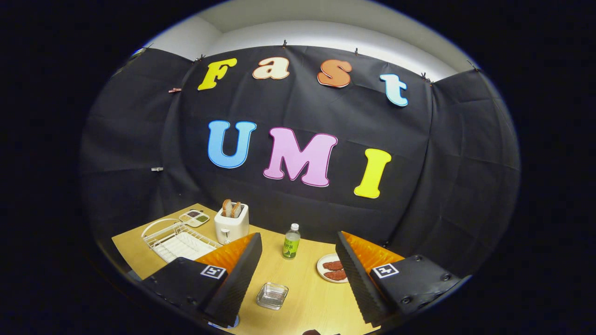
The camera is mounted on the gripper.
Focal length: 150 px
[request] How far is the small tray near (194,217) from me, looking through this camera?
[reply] 0.686 metres
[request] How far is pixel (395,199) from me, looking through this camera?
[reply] 0.794 metres
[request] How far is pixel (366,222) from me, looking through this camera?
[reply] 0.824 metres
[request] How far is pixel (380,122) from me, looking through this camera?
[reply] 0.724 metres
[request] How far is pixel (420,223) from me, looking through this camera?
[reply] 0.687 metres
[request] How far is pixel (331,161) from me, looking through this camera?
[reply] 0.777 metres
